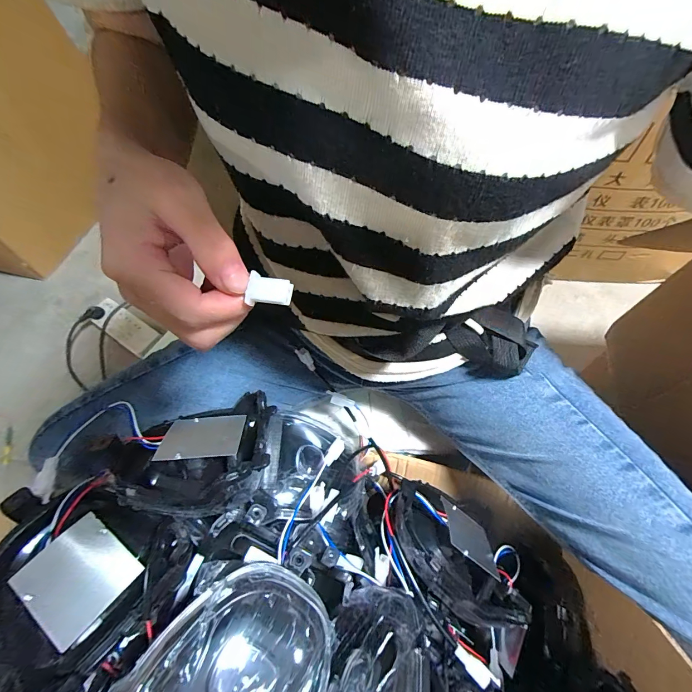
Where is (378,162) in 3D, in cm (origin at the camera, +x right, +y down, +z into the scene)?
(1.5, -8.3, 16.1)

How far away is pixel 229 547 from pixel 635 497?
1.131 ft

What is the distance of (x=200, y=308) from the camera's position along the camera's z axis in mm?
156

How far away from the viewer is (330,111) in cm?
15.7

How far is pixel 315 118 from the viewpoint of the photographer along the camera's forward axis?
160mm

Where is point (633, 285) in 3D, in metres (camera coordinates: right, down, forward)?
(0.671, -0.141, 0.831)

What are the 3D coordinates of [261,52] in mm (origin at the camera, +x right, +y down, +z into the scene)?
(-36, -123, 150)

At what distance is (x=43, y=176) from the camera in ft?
3.423

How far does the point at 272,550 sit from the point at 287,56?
354 millimetres

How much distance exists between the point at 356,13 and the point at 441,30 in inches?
1.23

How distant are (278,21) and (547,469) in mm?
377

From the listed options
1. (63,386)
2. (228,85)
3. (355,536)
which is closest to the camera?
(228,85)

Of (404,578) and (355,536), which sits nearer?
(404,578)

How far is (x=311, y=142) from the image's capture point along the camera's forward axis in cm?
16.6

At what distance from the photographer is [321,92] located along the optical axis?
15.3cm

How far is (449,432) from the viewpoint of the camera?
413mm

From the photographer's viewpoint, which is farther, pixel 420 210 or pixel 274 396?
pixel 274 396

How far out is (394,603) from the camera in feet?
0.940

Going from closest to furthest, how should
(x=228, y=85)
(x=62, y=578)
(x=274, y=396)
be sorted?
(x=228, y=85)
(x=62, y=578)
(x=274, y=396)

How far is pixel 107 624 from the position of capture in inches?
10.66

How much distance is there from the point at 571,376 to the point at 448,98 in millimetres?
330

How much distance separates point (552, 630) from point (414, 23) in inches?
18.56

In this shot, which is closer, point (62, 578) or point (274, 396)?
point (62, 578)
